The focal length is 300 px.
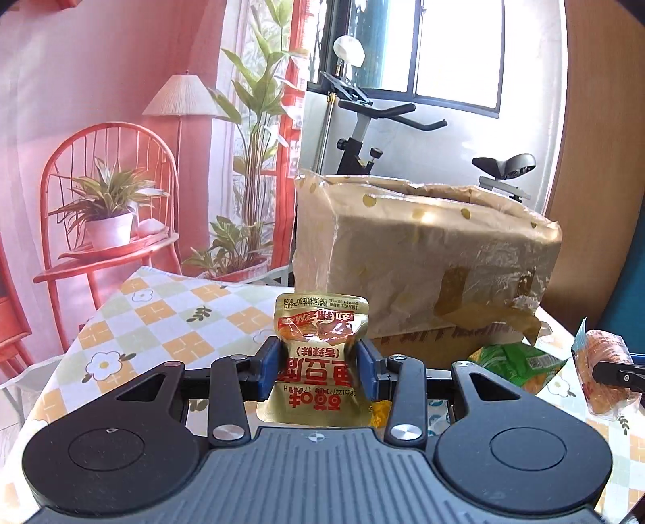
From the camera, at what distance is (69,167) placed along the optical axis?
501mm

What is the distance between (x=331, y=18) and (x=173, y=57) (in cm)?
134.4

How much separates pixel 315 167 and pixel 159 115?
1073 millimetres

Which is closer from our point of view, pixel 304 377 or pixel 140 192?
pixel 304 377

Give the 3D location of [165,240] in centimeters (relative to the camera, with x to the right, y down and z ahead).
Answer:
(-44.7, -9.6, 80.4)

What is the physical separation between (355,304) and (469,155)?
1.283 meters

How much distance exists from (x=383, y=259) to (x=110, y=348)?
37.0 centimetres

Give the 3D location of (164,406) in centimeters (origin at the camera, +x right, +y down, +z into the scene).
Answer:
(-4.1, 3.5, 6.7)

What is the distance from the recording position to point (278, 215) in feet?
3.718

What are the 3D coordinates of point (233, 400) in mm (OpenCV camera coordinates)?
(-22, 34, 73)

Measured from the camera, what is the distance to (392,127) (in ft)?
4.359

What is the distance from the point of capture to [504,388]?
0.240ft

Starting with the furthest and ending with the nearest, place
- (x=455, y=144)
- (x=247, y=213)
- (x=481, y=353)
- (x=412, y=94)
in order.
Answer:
(x=412, y=94), (x=455, y=144), (x=247, y=213), (x=481, y=353)

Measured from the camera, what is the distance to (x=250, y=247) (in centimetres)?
108.7

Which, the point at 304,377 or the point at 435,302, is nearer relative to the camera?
the point at 304,377

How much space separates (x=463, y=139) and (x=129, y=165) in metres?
1.264

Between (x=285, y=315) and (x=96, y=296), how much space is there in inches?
31.27

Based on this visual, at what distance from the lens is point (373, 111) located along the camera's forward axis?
0.896m

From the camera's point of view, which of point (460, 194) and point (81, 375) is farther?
point (460, 194)

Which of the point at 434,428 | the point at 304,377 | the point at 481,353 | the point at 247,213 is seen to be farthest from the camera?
the point at 247,213

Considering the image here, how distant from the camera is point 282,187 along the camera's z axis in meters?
1.095

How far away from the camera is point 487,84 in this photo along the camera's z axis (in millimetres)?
1063

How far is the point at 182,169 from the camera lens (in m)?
0.760
